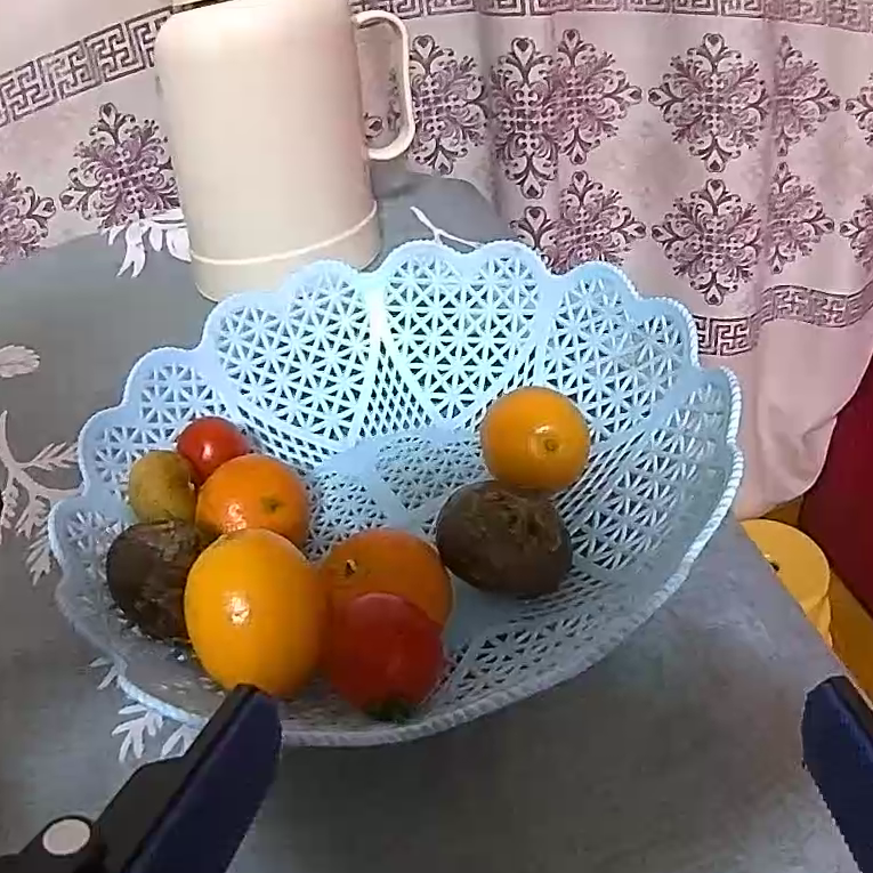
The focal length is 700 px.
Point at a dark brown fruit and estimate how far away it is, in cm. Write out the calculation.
Pixel: (500, 535)
Edges: (438, 522), (571, 557)
Size in pixels = √((571 - 438)² + (557 - 522)²) = 138 px
Actual size ≈ 4.0 cm
Distance = focal length · actual size / size in pixels = 700 · 4.0 / 138 = 20.3 cm
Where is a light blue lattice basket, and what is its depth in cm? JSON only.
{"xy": [366, 380], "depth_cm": 28.3}
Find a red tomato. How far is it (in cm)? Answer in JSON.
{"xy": [386, 654], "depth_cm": 15.6}
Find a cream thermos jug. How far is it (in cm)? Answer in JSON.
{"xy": [259, 41], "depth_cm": 29.0}
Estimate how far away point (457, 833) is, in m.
0.159
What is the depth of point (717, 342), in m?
0.795
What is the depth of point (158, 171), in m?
0.515
